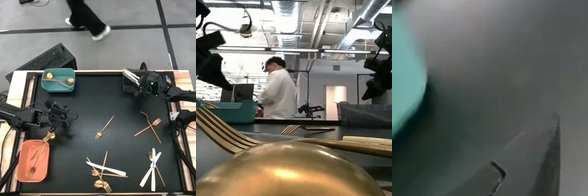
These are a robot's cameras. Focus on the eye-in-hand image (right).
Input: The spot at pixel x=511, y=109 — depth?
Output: about 9.7 in
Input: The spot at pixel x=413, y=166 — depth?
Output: about 10.0 in
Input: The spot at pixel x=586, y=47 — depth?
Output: about 9.8 in
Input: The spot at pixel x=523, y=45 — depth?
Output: about 10.7 in
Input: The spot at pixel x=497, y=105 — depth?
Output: about 9.9 in
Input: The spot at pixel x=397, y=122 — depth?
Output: about 10.2 in
